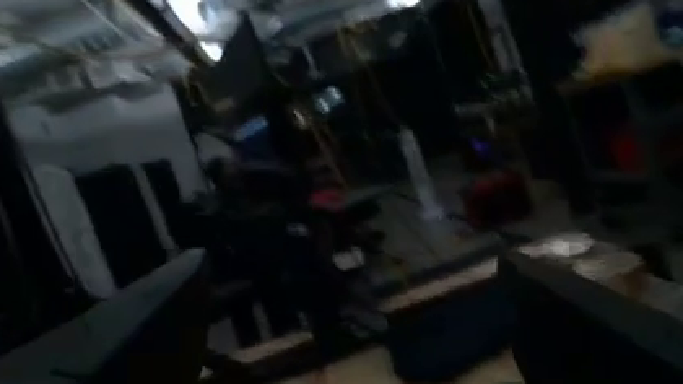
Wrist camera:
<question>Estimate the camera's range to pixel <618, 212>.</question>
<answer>roughly 3297 mm</answer>
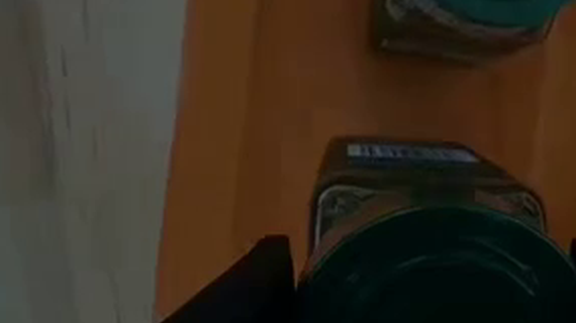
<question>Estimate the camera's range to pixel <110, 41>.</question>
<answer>roughly 245 mm</answer>
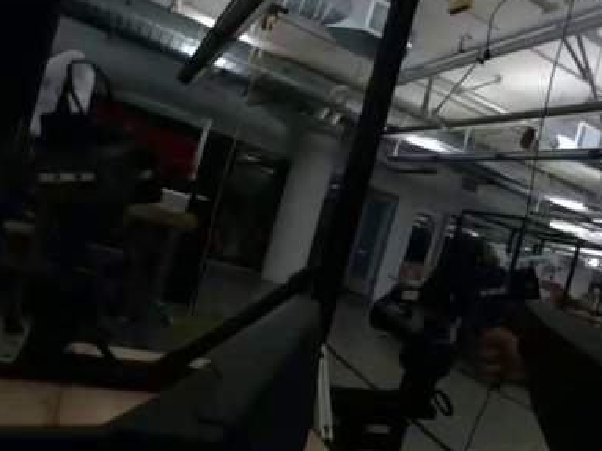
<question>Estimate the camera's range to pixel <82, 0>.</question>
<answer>roughly 4757 mm</answer>
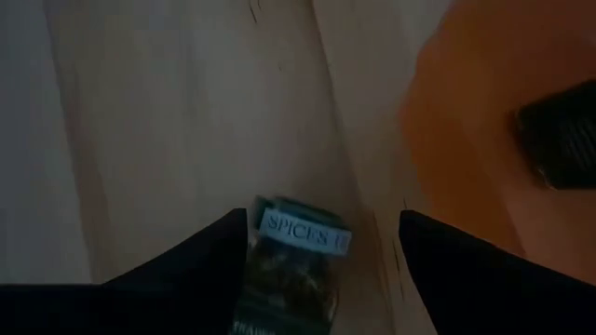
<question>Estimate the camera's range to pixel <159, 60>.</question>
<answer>roughly 157 mm</answer>
